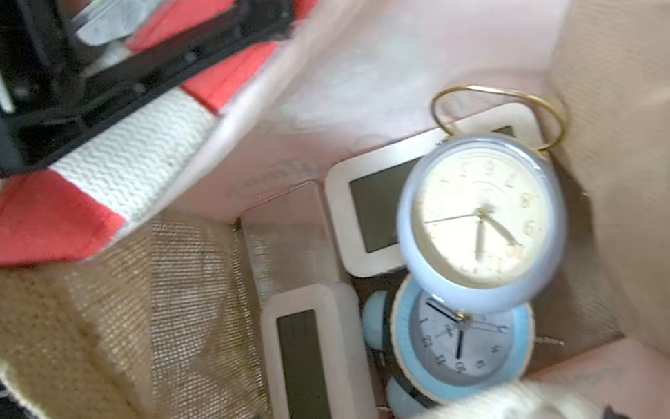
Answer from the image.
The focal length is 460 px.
1. Tell me which of point (523, 359) and point (255, 72) sits nearer to the lens.
point (255, 72)
2. Find an alarm clock. Give the pixel, then the depth in m. (Use 'N/A' if it's out of view.)
(481, 220), 0.220 metres
3. How far into the scene is point (285, 289), counting from the camera?
0.337 metres
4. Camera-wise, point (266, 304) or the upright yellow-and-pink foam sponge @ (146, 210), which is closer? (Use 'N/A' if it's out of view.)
N/A
